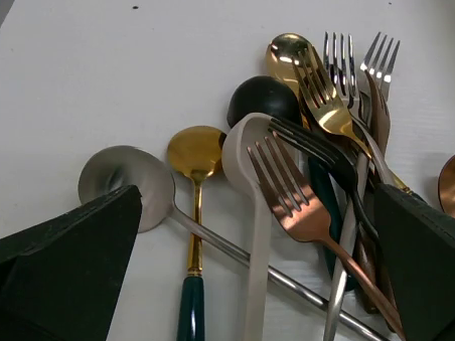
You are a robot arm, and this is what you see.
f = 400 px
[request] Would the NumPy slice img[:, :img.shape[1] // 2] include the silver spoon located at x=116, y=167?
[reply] yes
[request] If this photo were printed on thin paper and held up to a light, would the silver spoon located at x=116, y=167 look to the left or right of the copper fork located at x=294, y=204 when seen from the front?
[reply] left
